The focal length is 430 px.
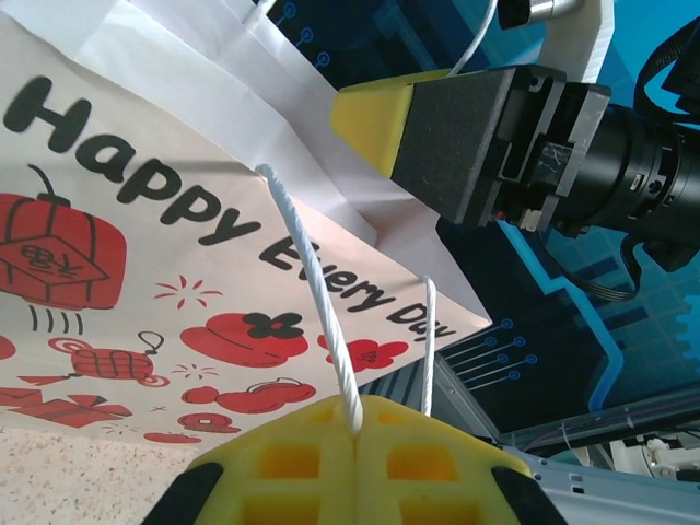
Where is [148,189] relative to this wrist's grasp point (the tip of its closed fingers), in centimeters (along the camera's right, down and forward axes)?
(-5.7, -5.4, 2.4)

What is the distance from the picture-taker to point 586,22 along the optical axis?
0.168 m

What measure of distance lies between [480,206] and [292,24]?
0.502m

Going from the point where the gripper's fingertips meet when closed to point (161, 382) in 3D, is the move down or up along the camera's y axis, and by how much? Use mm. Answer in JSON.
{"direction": "down", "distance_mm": 28}

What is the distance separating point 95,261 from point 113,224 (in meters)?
0.021

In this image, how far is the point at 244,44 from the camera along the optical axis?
0.183 meters

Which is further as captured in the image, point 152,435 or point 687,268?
point 687,268

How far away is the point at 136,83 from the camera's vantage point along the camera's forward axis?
9.7cm

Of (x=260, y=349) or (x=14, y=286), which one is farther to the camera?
(x=260, y=349)

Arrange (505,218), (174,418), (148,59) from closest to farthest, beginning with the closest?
(148,59), (505,218), (174,418)

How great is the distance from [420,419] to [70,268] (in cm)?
12.7

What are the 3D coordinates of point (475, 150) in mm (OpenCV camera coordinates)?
(47, -42, 159)

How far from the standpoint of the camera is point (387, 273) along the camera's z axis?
6.38 inches

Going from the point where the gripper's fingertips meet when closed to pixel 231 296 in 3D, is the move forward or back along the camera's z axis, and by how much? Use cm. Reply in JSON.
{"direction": "forward", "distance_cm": 6.7}

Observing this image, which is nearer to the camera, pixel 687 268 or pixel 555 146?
pixel 555 146

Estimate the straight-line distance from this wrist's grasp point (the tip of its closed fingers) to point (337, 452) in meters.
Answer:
0.027

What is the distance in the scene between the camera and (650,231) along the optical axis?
201mm

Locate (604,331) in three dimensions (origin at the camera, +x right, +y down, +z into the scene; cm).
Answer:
(36.0, 9.9, 59.8)

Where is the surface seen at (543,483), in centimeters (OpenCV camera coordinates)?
(15.6, 17.9, 34.0)

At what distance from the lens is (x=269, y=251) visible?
0.141 metres

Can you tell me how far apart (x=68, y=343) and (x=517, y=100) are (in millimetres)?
209

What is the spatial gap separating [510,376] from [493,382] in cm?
2.9

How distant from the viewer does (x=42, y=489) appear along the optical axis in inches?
10.22

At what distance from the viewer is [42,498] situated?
25.8 centimetres

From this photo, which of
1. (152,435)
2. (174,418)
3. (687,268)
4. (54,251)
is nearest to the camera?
(54,251)

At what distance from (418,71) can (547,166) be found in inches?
16.55

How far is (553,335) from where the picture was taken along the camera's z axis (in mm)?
627
